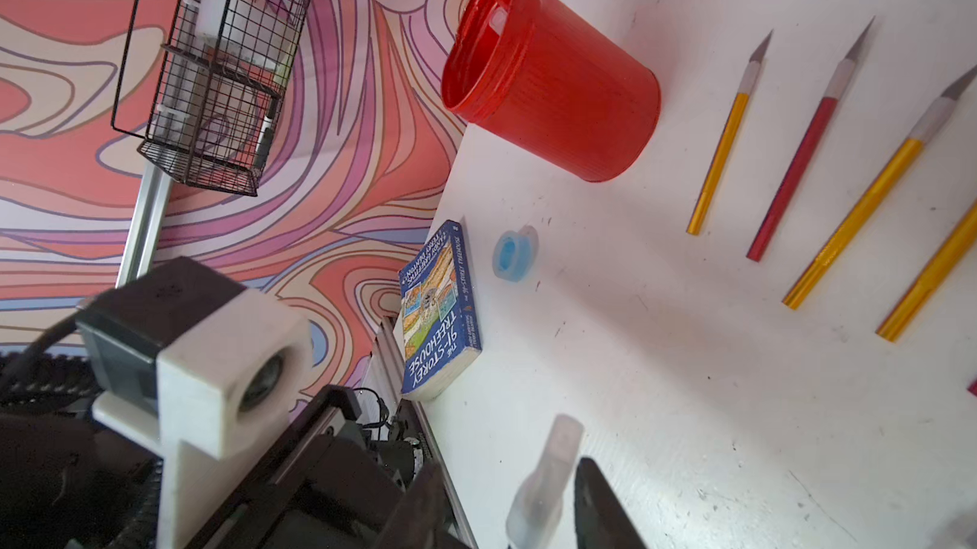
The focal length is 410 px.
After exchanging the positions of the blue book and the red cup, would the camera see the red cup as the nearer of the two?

No.

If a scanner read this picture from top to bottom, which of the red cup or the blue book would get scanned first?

The red cup.

